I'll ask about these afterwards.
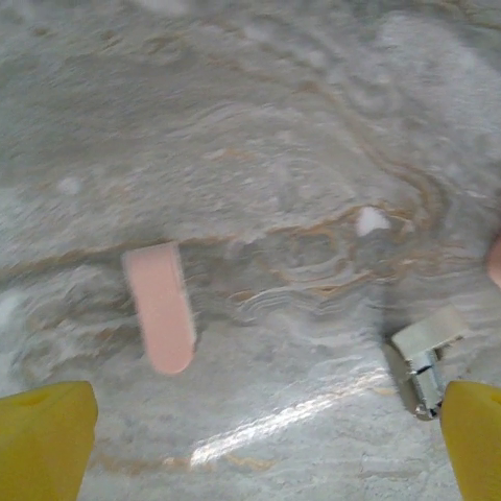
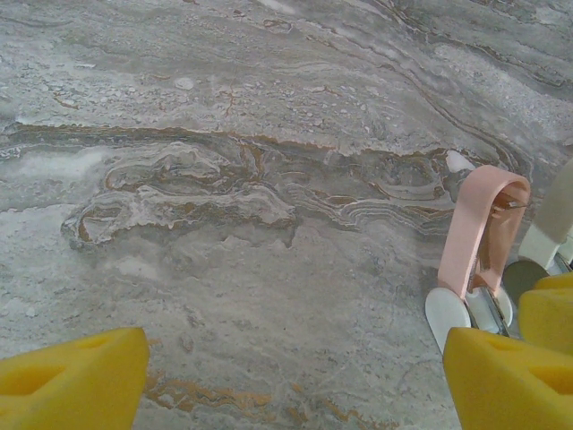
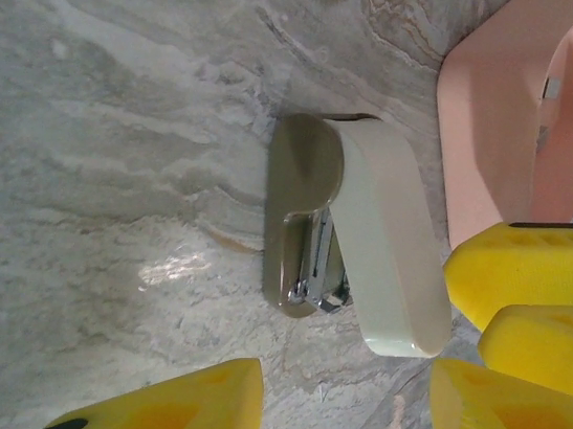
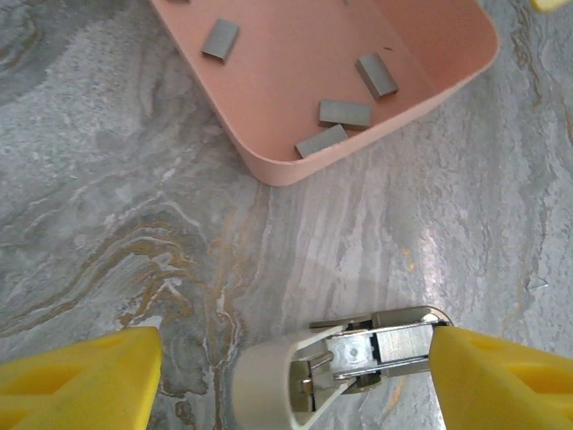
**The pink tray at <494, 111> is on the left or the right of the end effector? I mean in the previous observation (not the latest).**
right

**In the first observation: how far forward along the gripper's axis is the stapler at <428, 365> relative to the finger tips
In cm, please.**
about 13.1 cm

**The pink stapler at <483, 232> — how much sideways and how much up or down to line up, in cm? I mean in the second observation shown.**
right 7.8 cm, up 0.3 cm

